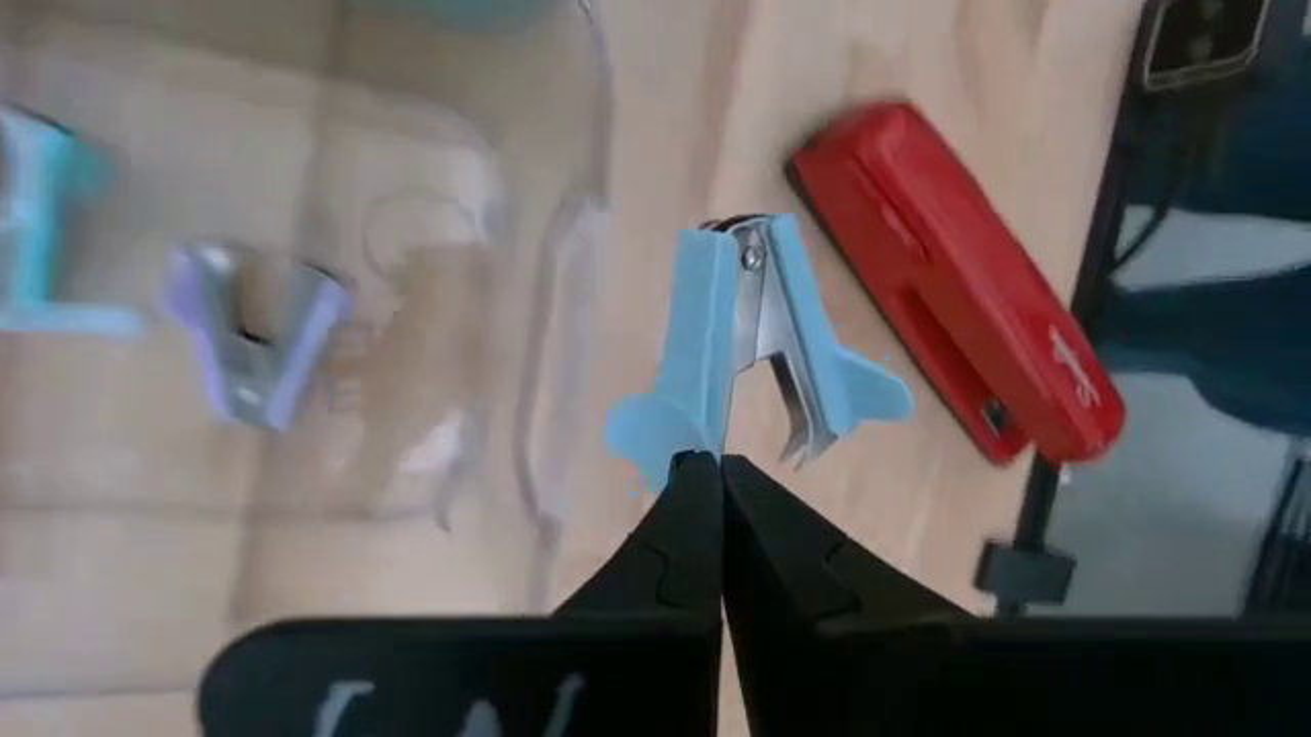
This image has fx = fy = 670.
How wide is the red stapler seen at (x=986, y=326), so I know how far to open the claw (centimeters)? 5.7
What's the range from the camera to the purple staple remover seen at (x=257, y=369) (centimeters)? 20.5
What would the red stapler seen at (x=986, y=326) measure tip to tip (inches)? 6.2
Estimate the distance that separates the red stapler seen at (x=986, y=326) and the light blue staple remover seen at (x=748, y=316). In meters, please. 0.155
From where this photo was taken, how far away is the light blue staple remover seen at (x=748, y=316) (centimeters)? 12.2
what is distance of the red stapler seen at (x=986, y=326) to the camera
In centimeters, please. 23.9
